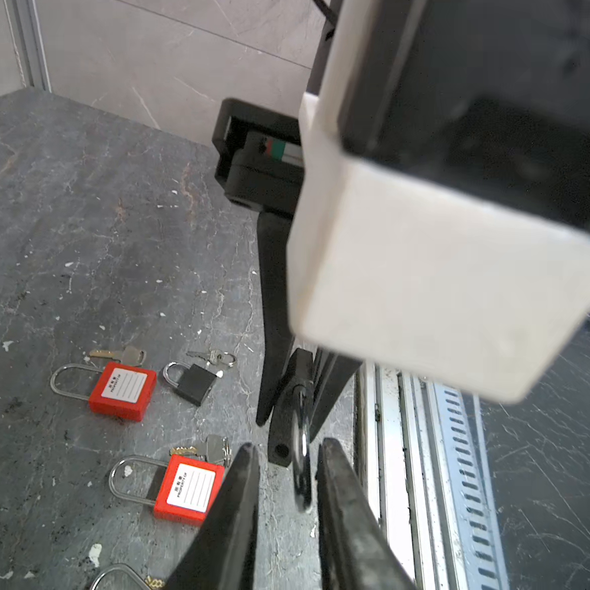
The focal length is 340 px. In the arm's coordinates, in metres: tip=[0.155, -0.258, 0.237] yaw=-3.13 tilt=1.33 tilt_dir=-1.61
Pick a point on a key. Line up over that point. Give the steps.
Key: at (134, 356)
Spot straight below the gripper: (286, 468)
Gap right in the image ~ -0.114 m
Gap up in the image ~ 0.174 m
Image right, in the arm's axes = (cos(yaw), sin(yaw)) = (cos(-3.13), sin(-3.13)) = (-1.000, -0.012)
Image up, in the arm's axes = (-sin(yaw), cos(yaw)) = (0.012, -1.000)
Move = gap right * image right + gap up * image up = -0.114 * (-1.000, -0.012) + 0.174 * (0.012, -1.000) = (0.116, -0.173) m
Target = tip + move = (0.155, -0.258) + (0.116, -0.173) = (0.271, -0.431) m
Distance to move = sqrt(0.116**2 + (-0.173)**2) = 0.208 m
Lined up before the move (within 0.02 m)? 0.208 >= 0.02, so no
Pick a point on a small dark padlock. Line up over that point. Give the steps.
Small dark padlock: at (197, 379)
Spot straight below the gripper: (286, 468)
Gap right in the image ~ -0.047 m
Gap up in the image ~ 0.156 m
Image right, in the arm's axes = (cos(yaw), sin(yaw)) = (cos(-3.13), sin(-3.13)) = (-1.000, -0.012)
Image up, in the arm's axes = (-sin(yaw), cos(yaw)) = (0.012, -1.000)
Move = gap right * image right + gap up * image up = -0.047 * (-1.000, -0.012) + 0.156 * (0.012, -1.000) = (0.049, -0.155) m
Target = tip + move = (0.155, -0.258) + (0.049, -0.155) = (0.204, -0.413) m
Distance to move = sqrt(0.049**2 + (-0.155)**2) = 0.163 m
Lined up before the move (within 0.02 m)? 0.163 >= 0.02, so no
